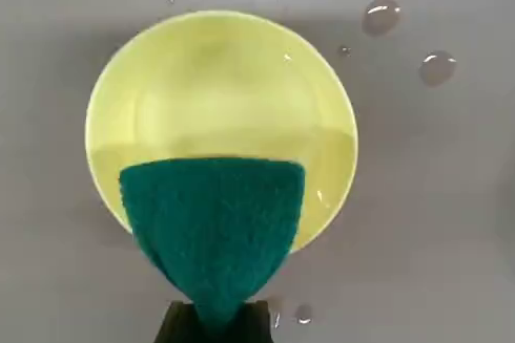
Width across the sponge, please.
1.9 inches
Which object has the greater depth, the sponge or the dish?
the dish
